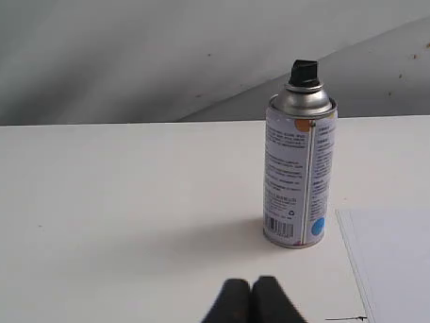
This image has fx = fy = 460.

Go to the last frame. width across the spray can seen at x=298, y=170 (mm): 57
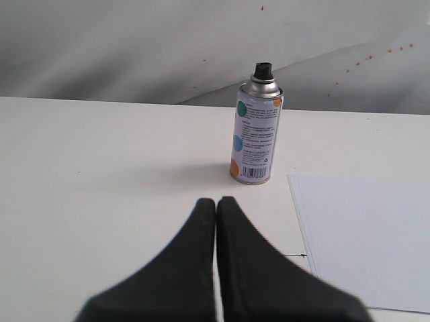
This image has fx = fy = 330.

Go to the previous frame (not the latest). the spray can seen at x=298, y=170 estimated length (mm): 165
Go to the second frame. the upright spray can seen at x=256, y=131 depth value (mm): 385
